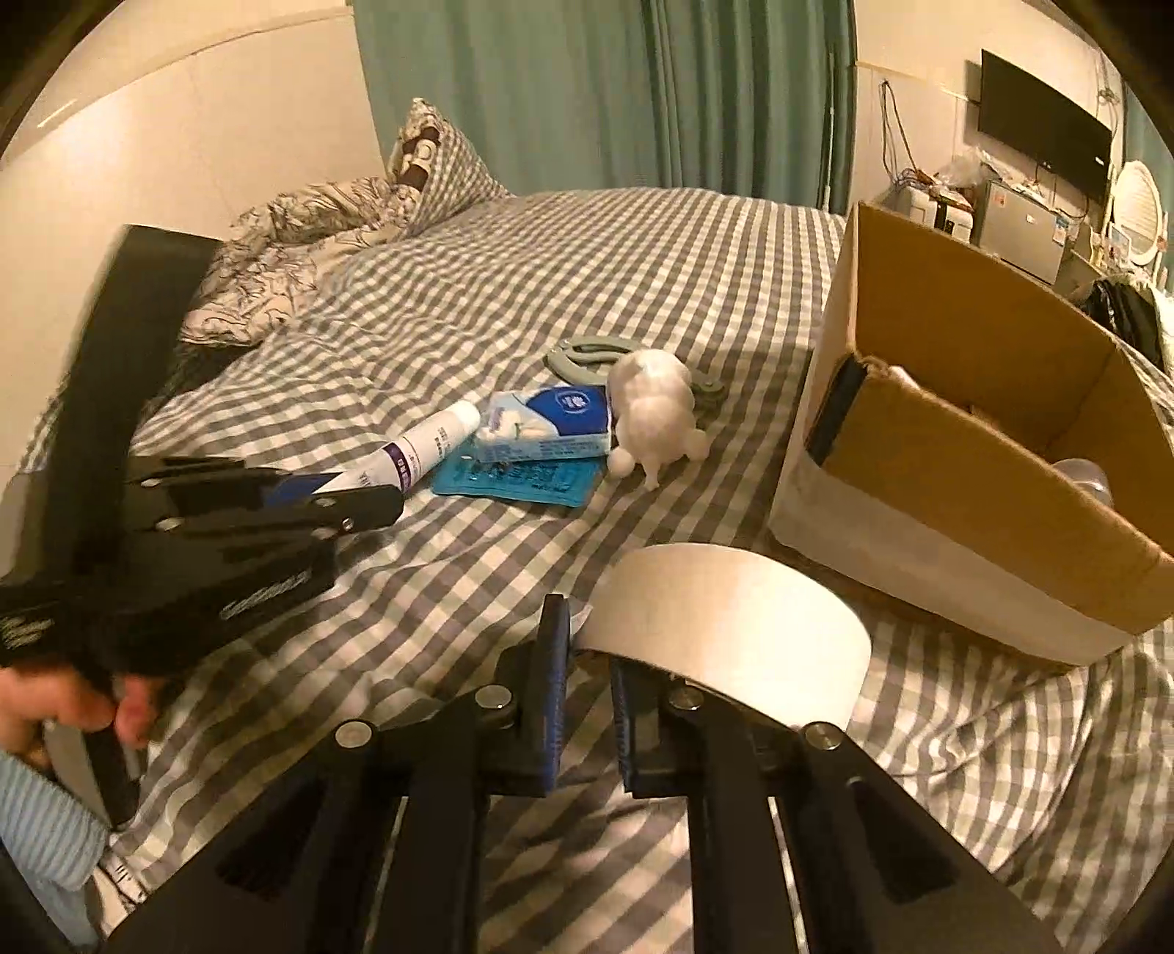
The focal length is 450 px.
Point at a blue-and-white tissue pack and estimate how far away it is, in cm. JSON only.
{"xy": [548, 422], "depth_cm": 24.1}
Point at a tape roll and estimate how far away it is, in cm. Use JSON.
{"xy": [739, 624], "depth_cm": 8.7}
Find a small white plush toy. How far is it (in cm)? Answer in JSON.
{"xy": [650, 392], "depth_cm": 23.8}
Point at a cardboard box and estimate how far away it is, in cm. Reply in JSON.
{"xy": [939, 505], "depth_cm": 10.7}
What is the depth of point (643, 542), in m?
0.210
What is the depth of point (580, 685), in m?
0.168
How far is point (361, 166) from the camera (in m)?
0.608
